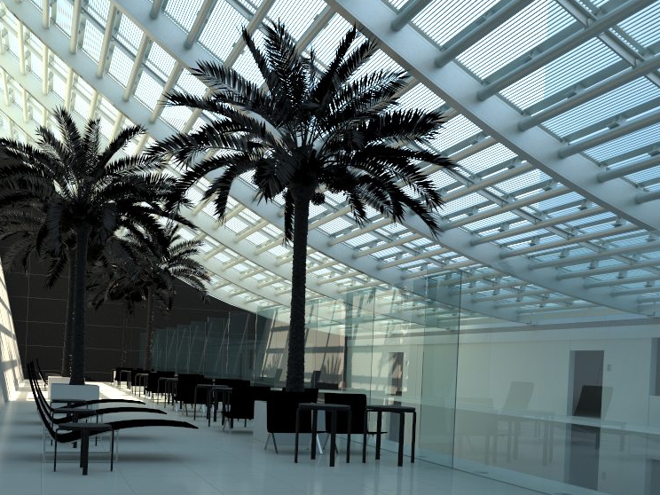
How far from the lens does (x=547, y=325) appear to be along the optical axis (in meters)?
8.46

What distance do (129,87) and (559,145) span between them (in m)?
13.2

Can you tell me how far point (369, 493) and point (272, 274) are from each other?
1096 inches

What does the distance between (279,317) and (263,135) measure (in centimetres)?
602

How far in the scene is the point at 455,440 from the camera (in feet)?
32.7

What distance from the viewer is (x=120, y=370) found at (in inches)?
1340

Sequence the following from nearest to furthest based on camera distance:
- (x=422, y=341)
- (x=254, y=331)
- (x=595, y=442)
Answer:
(x=595, y=442), (x=422, y=341), (x=254, y=331)

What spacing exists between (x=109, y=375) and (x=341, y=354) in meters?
29.6

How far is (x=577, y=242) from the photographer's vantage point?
18.2 metres

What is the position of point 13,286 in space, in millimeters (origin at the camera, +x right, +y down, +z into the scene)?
(-16168, 2038, 39759)

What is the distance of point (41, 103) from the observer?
29.3 meters

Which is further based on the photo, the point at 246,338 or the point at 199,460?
the point at 246,338

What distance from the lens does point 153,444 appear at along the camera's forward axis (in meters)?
11.2

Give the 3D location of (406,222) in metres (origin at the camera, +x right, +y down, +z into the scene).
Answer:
(1.97, -0.62, 20.19)

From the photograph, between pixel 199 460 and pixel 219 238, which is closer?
pixel 199 460

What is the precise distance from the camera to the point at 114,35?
21775mm

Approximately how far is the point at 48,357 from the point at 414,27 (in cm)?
3184

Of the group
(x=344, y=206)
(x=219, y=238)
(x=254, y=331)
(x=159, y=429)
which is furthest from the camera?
(x=219, y=238)

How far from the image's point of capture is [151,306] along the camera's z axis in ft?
101

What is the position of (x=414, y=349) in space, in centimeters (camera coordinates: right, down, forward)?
(126, 150, 1139)

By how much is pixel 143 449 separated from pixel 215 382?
28.8 feet

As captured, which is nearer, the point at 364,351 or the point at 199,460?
the point at 199,460

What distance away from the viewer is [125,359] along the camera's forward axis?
38.1 metres
